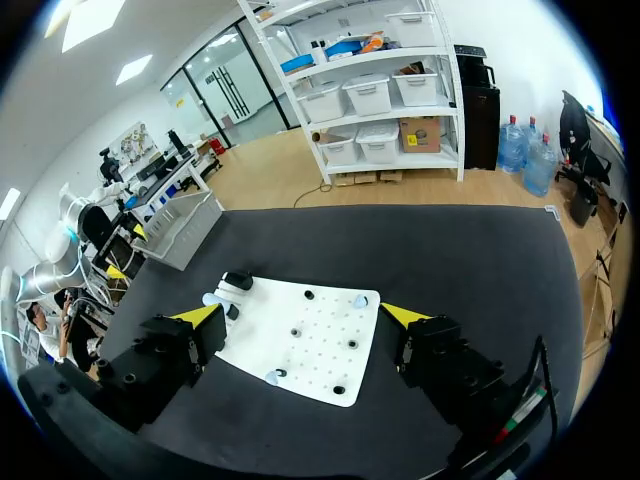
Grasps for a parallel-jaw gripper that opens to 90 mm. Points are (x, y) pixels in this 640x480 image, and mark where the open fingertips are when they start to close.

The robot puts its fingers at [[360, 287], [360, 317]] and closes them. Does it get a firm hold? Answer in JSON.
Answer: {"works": true}

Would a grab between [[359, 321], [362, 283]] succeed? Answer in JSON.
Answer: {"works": true}

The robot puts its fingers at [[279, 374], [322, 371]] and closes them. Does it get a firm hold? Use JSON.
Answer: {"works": false, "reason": "finger_hits_object"}

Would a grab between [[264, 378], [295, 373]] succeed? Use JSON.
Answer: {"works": true}

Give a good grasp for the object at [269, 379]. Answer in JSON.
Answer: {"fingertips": [[274, 366], [285, 389]]}

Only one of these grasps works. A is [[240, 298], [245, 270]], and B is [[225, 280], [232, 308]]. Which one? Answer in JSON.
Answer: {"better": "A", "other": "slips"}

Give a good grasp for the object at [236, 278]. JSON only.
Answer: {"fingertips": [[239, 270], [247, 298]]}

